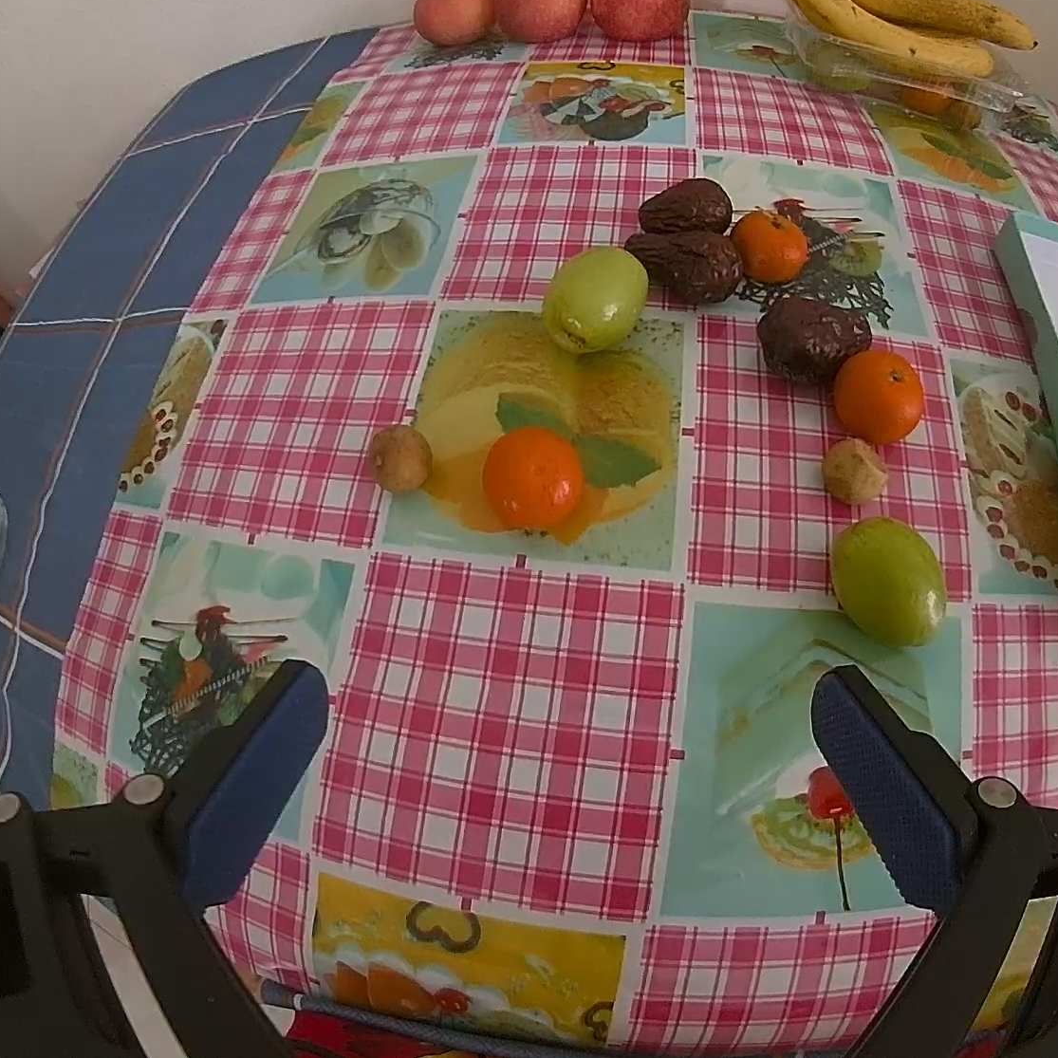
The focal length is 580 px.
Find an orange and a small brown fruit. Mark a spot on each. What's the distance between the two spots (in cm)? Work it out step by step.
Orange: pixel (531, 471), depth: about 20.2 cm
Small brown fruit: pixel (399, 454), depth: about 21.4 cm
Gap in the image plane: about 5.1 cm
Depth gap = 21.4 - 20.2 = 1.2 cm
Distance = sqrt(gap in the image plane^2 + depth gap^2) = sqrt(5.1^2 + 1.2^2) = 5.2 cm
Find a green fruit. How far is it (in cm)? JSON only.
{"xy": [884, 569], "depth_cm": 17.3}
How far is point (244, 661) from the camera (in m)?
0.208
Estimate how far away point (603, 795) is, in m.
0.179
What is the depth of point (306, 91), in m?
0.382
